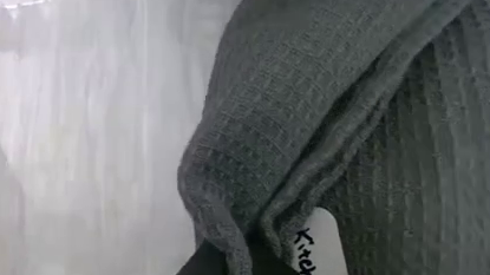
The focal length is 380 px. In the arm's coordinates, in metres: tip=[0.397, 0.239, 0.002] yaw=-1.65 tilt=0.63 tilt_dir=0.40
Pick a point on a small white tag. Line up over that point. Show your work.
Small white tag: pixel (320, 250)
Where the gripper would land: (234, 252)
Error right in the image ≈ 0.023 m
Error up in the image ≈ 0.000 m
Image right, in the arm's axes = (cos(yaw), sin(yaw)) = (cos(-1.65), sin(-1.65)) = (-0.079, -0.997)
Image up, in the arm's axes = (-sin(yaw), cos(yaw)) = (0.997, -0.079)
Move = error right × image right + error up × image up = 0.023 × (-0.079, -0.997) + 0.000 × (0.997, -0.079) = (-0.002, -0.023) m
New position = tip + move = (0.397, 0.239) + (-0.002, -0.023) = (0.395, 0.216) m
Length of the move = √((-0.002)² + (-0.023)²) = 0.023 m
Lined up already (within 0.02 m)? 0.023 ≥ 0.02, so no
